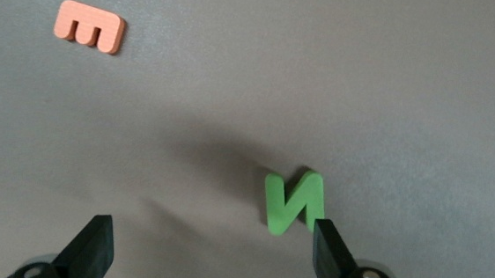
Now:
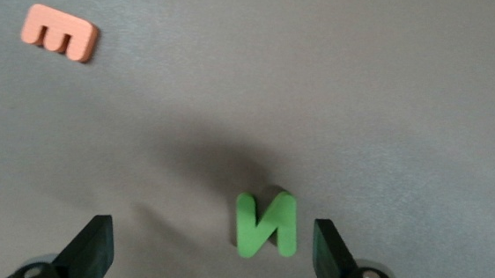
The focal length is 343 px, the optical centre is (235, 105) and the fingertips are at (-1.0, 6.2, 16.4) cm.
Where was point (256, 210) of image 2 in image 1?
[284, 189]
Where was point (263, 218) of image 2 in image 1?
[292, 197]
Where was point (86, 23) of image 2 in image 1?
[115, 16]
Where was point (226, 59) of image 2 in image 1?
[249, 45]
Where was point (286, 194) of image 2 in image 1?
[313, 173]
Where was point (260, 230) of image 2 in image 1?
[289, 209]
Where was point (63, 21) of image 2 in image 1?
[93, 15]
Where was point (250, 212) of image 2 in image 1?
[279, 191]
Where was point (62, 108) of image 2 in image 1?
[95, 99]
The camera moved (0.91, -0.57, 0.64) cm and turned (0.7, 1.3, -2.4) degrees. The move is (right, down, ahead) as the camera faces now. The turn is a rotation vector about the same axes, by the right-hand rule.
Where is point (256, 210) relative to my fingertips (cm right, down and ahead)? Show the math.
Match in image 1: (284, 189)
Lens distortion: small
With the camera's turn undone = (284, 189) rotated by (-0.7, -1.3, 2.4) degrees = (273, 195)
Shift in x = 273 - 256 = 17 px
Pixels from centre = 273 - 235 = 38 px
Depth = (focal length × move right - pixels from centre × move ahead) / shift = (343 × 0.91 - 38 × 0.64) / 17 = (312.13 - 24.32) / 17 = 287.81 / 17 = 16.9 cm
Right of the camera = (x - centre x) × depth / focal length = (256 - 235) × 16.9 / 343 = 1.0 cm
Down from the camera = (y - centre y) × depth / focal length = (210 - 105) × 16.9 / 343 = 5.2 cm
From the fingertips = (right, down, depth) - fingertips = (1.0, 5.2, 16.9) - (-1.0, 6.2, 16.4) = (2.0, -1.0, 0.5) cm
Would the fingertips close on that exact spot? maybe
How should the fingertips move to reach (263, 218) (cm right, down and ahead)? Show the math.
Match in image 1: (292, 197)
Lens distortion: small
With the camera's turn undone = (292, 197) rotated by (-0.7, -1.3, 2.4) degrees = (280, 203)
Shift in x = 280 - 263 = 17 px
Pixels from centre = 280 - 235 = 45 px
Depth = (focal length × move right - pixels from centre × move ahead) / shift = (343 × 0.91 - 45 × 0.64) / 17 = (312.13 - 28.8) / 17 = 283.33 / 17 = 16.7 cm
Right of the camera = (x - centre x) × depth / focal length = (263 - 235) × 16.7 / 343 = 1.4 cm
Down from the camera = (y - centre y) × depth / focal length = (218 - 105) × 16.7 / 343 = 5.5 cm
From the fingertips = (right, down, depth) - fingertips = (1.4, 5.5, 16.7) - (-1.0, 6.2, 16.4) = (2.4, -0.7, 0.3) cm
Would the fingertips close on that exact spot? maybe
